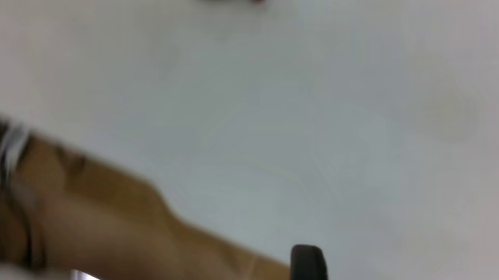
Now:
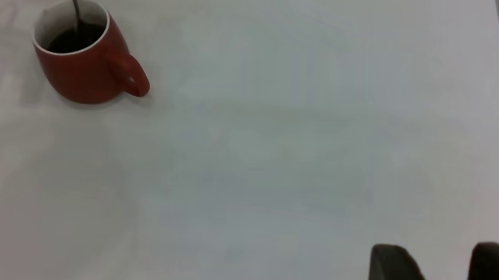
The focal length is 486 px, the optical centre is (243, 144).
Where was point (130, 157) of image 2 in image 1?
[236, 57]
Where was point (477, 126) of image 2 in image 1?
out of view
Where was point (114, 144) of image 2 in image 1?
[224, 41]
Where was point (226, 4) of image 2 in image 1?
out of view
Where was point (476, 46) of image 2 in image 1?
out of view
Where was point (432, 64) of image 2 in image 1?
out of view
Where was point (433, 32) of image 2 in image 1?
out of view
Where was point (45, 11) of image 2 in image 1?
out of view
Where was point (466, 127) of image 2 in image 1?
out of view
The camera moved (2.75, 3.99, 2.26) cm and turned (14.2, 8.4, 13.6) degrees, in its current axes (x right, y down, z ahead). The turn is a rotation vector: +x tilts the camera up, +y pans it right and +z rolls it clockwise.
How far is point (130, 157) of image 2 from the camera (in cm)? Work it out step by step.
In image 1: (236, 57)
Lens distortion: small
Without the rotation = (236, 57) rotated by (-14.2, -8.4, -13.6) degrees = (159, 190)
Disparity in y = 190 − 157 = 33 px
Pixels from centre = 190 − 144 = 46 px
Depth = (focal length × move down − pixels from centre × move ahead) / disparity = (486 × 3.99 − 46 × 2.26) / 33 = (1939.14 − 103.96) / 33 = 1835.18 / 33 = 55.6 cm
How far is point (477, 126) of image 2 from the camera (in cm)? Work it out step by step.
In image 1: out of view, so can't triangulate
Depth ≈ 57.3 cm
